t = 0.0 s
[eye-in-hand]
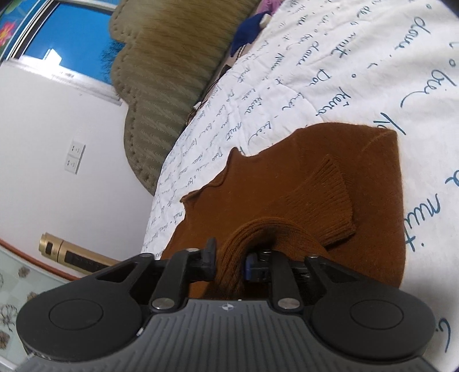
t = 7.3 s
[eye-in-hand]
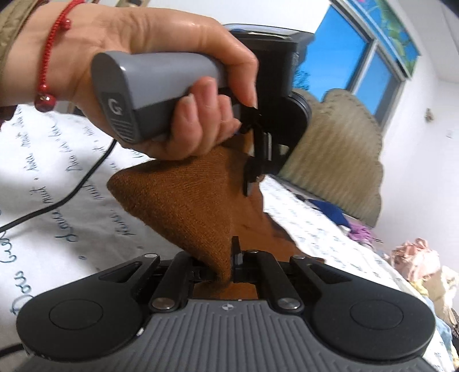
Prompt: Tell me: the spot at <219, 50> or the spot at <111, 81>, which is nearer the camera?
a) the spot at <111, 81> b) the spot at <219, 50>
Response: a)

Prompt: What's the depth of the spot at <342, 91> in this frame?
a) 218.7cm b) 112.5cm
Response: b)

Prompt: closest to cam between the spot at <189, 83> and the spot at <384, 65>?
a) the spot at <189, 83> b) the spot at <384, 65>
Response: a)

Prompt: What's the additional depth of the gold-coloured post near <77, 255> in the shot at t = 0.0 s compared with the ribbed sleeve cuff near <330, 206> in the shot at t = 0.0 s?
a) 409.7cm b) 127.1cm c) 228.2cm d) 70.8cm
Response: d)

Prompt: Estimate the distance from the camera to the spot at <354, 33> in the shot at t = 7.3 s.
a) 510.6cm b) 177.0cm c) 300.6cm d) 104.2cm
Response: d)

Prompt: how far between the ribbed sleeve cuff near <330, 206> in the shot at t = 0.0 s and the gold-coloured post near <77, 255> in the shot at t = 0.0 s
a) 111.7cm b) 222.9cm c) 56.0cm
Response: a)

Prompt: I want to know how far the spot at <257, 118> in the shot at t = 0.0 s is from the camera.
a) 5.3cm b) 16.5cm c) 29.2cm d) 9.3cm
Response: c)

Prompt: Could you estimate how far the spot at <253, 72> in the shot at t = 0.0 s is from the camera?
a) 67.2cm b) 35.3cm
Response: b)

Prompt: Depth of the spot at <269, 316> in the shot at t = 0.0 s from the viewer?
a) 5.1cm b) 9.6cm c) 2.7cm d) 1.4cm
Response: a)

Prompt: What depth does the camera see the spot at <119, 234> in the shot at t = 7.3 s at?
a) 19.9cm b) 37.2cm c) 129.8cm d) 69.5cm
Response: a)

